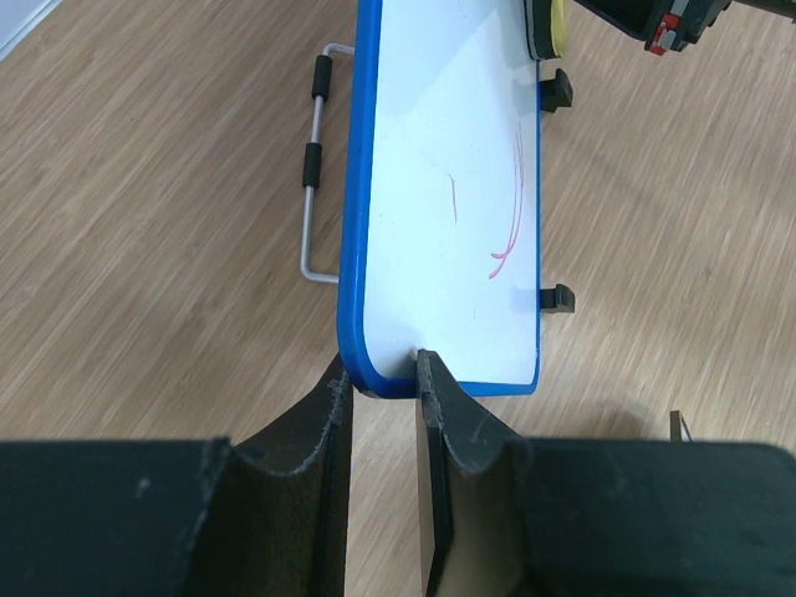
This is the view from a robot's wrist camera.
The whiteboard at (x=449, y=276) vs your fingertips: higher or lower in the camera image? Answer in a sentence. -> The whiteboard at (x=449, y=276) is higher in the camera image.
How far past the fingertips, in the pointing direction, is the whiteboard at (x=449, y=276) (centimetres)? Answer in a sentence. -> The forward offset of the whiteboard at (x=449, y=276) from the gripper's fingertips along the approach axis is 3.6cm.
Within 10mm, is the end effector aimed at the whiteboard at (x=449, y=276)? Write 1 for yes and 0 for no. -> 0
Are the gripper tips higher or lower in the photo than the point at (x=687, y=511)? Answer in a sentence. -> In the photo, the gripper tips appear higher than the point at (x=687, y=511).
